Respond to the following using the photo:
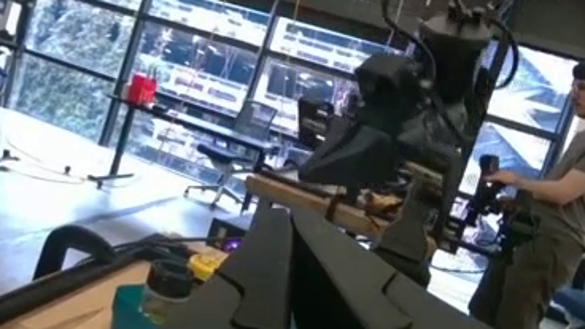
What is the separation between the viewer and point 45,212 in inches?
129.48

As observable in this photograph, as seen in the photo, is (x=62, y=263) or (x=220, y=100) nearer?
(x=62, y=263)

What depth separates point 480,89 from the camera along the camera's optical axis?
54.3 cm

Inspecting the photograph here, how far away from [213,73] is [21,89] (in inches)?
80.39

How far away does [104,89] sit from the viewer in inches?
193.41

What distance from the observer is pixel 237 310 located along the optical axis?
0.208 ft

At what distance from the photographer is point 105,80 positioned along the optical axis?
4.911 meters

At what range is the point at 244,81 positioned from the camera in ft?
15.718

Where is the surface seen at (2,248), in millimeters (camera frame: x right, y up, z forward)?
(-1519, -442, 2579)

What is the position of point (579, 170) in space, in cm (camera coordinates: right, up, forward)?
(113.7, -2.3, 215.1)

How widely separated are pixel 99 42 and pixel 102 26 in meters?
0.162

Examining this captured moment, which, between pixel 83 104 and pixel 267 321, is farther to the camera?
pixel 83 104

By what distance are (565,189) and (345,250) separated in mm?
2310

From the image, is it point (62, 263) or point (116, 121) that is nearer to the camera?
point (62, 263)

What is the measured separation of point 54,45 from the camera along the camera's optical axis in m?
4.974

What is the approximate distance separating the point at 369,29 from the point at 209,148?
1.821m

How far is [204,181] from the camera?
479.4cm

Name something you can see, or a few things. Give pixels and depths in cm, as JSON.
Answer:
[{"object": "person", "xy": [563, 210], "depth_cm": 213.7}]
